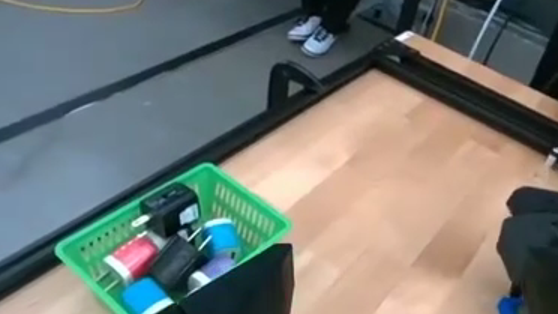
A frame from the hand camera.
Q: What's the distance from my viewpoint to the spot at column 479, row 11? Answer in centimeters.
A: 293.4 centimeters, roughly.
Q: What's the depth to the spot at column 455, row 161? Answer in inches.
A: I'd estimate 24.3 inches.
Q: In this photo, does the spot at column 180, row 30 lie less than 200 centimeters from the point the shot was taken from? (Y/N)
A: N
